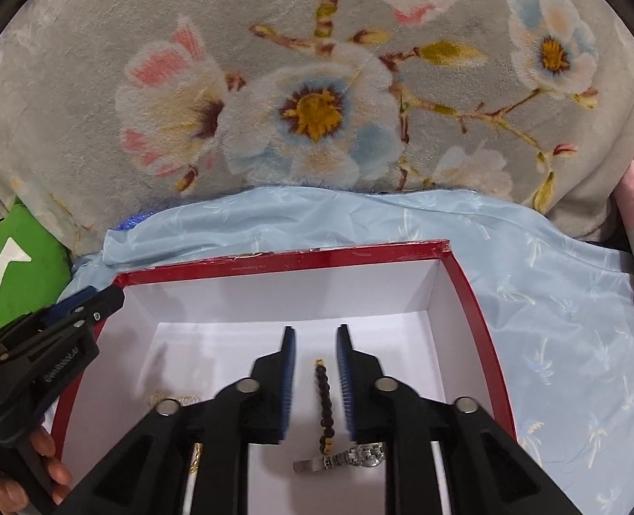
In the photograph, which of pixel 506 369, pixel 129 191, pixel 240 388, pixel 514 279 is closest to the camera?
pixel 240 388

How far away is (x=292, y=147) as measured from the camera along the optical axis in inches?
11.64

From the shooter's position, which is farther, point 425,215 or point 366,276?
point 425,215

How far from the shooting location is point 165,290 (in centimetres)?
24.0

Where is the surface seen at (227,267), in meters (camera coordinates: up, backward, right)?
(-0.008, -0.216, -0.076)

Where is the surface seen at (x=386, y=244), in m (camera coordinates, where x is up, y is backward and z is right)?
(0.010, -0.197, 0.053)

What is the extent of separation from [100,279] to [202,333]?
276mm

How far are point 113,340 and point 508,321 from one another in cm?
41.2

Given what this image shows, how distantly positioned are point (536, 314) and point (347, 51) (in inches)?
13.10

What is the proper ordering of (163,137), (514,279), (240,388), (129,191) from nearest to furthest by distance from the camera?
(240,388) → (514,279) → (163,137) → (129,191)

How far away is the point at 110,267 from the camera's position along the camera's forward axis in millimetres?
370

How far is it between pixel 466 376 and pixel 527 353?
0.115m

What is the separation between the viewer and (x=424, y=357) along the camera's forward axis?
213 mm

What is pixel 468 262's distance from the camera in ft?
0.808

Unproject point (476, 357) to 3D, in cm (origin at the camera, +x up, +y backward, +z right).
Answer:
(-6.2, -13.8, 10.2)

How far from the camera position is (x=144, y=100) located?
0.724ft

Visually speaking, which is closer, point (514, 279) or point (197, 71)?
point (197, 71)

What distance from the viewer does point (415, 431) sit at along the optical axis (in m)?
0.053

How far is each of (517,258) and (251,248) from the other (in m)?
0.320

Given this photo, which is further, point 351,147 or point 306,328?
point 351,147

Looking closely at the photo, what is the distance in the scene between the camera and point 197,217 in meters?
0.336

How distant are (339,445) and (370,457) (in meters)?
0.027

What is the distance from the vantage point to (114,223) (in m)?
0.371
